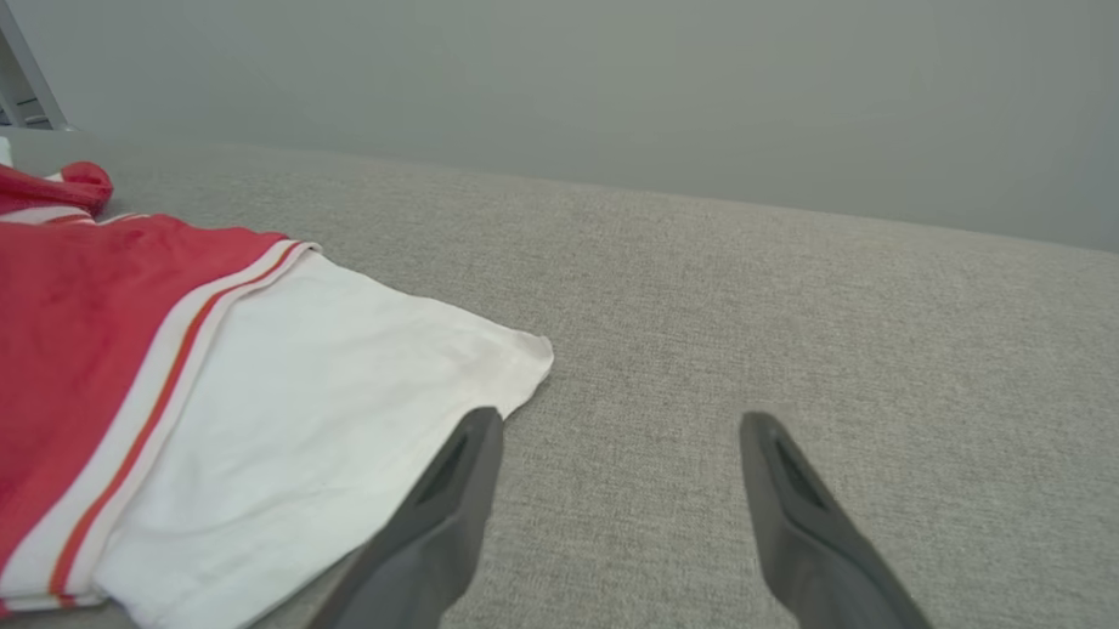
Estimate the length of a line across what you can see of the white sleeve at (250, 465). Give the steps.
Actual span ≈ 13.4 cm
Edge pixels: (103, 594), (439, 301)
Span in pixels = √((439 - 103)² + (594 - 301)²) = 446 px
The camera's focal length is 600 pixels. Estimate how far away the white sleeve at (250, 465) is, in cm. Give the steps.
Depth = focal length · actual span / span in pixels = 600 · 13.4 / 446 = 18.0 cm
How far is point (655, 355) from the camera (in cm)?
22.4
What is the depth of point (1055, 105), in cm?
46.8
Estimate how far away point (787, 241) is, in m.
0.309
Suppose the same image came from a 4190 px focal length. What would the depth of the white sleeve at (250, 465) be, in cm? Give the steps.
Depth = focal length · actual span / span in pixels = 4190 · 13.4 / 446 = 125.9 cm
